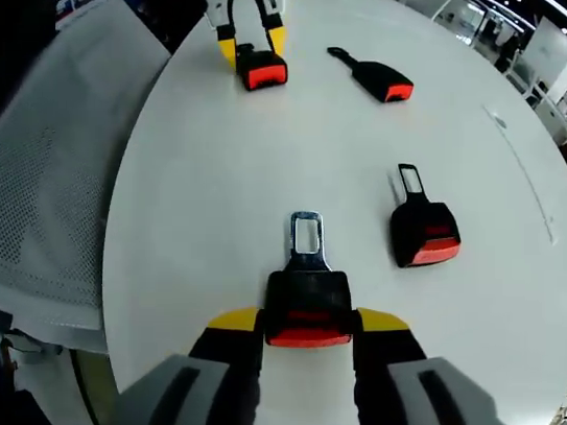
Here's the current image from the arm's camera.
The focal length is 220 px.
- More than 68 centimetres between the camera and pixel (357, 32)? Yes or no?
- no
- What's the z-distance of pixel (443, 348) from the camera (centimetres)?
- The camera is 11.5 centimetres from pixel (443, 348).
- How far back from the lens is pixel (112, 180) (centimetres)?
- Somewhere near 19.7 centimetres.
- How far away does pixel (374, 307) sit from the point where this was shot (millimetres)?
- Somewhere near 134 millimetres.
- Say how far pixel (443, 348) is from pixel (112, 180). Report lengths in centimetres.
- 36.3 centimetres or so.
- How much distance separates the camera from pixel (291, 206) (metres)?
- It's roughly 0.166 metres from the lens.
